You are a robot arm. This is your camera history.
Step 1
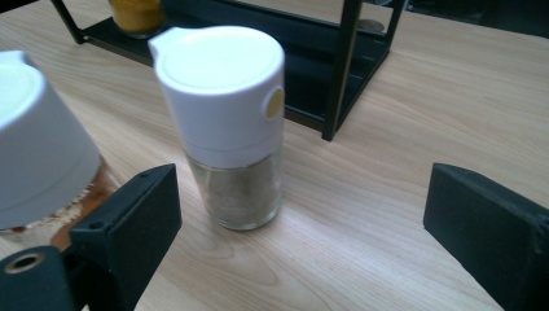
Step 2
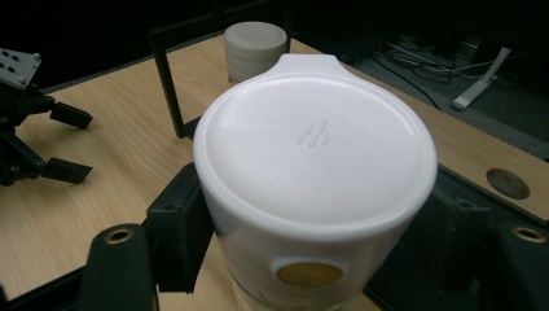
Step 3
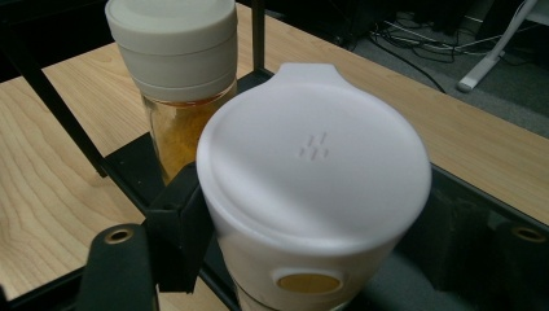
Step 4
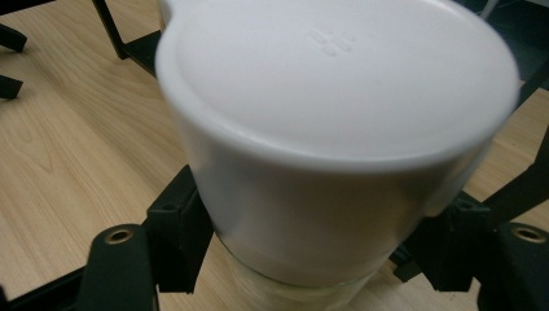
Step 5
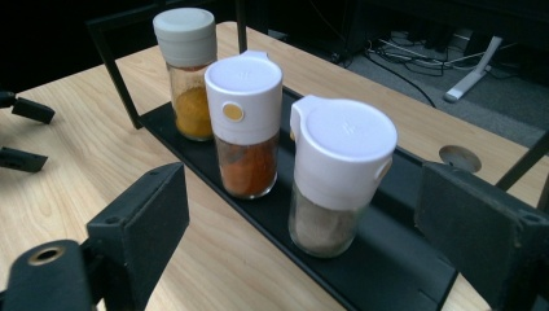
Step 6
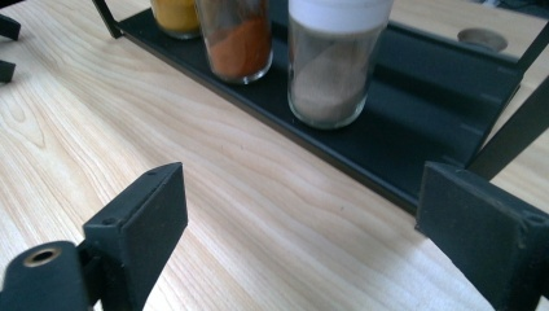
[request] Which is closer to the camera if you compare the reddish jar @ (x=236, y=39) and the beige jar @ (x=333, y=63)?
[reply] the beige jar
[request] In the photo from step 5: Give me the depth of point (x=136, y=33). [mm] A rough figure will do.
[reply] 773 millimeters
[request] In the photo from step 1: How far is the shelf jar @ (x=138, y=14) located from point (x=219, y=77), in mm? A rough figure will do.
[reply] 314 millimeters
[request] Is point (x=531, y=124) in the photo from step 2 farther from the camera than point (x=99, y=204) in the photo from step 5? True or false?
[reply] true
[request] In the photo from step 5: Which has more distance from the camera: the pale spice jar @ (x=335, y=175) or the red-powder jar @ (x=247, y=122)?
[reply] the red-powder jar
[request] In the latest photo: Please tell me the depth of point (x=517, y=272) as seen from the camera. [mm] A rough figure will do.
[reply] 60 millimeters
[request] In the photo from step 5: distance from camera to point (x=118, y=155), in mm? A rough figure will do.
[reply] 348 millimeters
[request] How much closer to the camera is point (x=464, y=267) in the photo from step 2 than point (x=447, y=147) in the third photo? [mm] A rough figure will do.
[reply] 216 millimeters
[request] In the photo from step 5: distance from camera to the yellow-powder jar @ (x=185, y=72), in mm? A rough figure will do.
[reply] 280 millimeters
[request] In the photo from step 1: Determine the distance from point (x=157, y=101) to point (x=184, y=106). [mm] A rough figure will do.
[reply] 218 millimeters
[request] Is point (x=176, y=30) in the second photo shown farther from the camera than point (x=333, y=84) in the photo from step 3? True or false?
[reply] true
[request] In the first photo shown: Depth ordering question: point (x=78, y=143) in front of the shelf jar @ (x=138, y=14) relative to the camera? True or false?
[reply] true
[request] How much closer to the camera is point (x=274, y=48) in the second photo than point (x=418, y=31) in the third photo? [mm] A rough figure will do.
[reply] 1550 millimeters
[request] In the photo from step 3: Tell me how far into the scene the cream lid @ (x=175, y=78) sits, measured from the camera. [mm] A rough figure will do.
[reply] 125 millimeters
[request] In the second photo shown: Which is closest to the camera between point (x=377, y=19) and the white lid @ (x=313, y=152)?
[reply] the white lid @ (x=313, y=152)
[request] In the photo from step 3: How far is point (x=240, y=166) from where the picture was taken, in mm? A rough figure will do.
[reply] 68 millimeters
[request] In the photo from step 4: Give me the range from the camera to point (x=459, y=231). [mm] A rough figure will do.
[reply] 69 millimeters
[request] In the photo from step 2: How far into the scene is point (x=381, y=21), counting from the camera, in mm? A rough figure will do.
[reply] 1659 millimeters
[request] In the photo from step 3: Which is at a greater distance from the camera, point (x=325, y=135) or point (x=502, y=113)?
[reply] point (x=502, y=113)
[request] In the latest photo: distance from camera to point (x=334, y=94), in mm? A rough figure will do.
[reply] 186 millimeters
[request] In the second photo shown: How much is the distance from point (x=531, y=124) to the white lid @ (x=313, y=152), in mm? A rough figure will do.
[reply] 1991 millimeters
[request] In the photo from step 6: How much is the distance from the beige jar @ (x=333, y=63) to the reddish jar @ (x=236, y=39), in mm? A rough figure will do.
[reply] 87 millimeters
